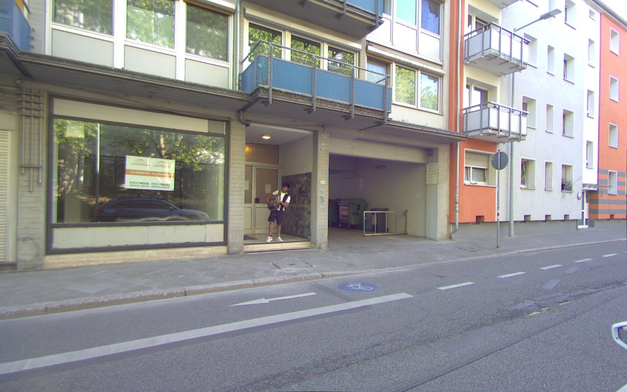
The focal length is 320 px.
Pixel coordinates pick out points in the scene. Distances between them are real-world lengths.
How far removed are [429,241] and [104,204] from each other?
1776 centimetres

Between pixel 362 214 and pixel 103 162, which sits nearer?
pixel 362 214

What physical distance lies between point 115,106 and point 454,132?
32.9 ft

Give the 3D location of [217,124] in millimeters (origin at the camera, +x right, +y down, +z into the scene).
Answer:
(-2481, -1796, 8105)

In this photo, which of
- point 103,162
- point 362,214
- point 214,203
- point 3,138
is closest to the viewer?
point 3,138

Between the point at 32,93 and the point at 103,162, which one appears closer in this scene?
the point at 32,93

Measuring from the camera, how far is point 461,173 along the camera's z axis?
41.2 ft

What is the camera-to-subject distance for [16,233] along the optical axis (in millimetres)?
6115

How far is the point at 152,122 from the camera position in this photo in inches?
289

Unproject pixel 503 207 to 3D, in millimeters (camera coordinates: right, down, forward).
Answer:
(8207, 387, 14068)

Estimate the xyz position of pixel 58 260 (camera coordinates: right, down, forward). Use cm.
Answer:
(-523, 122, 654)

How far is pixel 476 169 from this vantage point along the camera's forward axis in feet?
46.6

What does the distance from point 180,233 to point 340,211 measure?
30.5ft

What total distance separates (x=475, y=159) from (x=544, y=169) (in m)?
5.50

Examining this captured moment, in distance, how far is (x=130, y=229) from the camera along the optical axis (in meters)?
7.20

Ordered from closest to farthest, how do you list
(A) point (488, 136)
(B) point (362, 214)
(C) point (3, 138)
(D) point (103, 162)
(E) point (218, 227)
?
1. (C) point (3, 138)
2. (E) point (218, 227)
3. (A) point (488, 136)
4. (B) point (362, 214)
5. (D) point (103, 162)

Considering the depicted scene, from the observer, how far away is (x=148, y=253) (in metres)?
7.33

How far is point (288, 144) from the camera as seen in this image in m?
11.0

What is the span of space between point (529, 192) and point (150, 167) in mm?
15903

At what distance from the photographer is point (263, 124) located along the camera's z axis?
348 inches

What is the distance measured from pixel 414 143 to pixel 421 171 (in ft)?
5.40

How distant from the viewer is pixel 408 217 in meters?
13.5

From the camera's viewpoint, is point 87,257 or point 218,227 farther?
point 218,227
